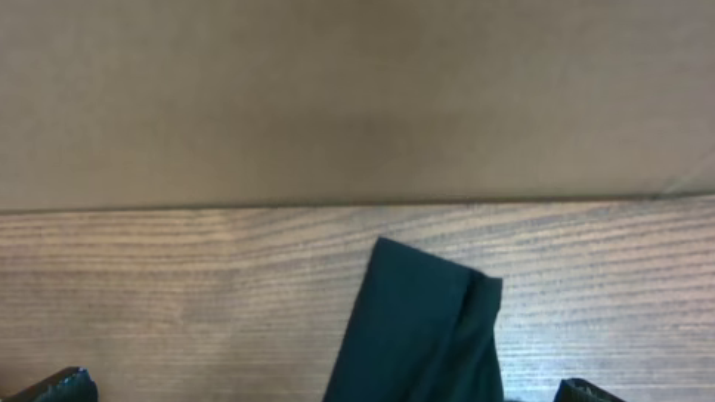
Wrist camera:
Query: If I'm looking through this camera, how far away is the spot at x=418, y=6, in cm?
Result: 17.9cm
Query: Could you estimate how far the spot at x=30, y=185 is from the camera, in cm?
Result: 30.3cm
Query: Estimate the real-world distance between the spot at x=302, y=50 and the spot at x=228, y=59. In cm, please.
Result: 3.1cm
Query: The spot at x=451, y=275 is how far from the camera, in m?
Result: 0.299m
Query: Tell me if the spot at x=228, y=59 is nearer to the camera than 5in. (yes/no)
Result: no
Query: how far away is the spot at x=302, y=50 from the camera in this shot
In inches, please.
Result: 7.8in
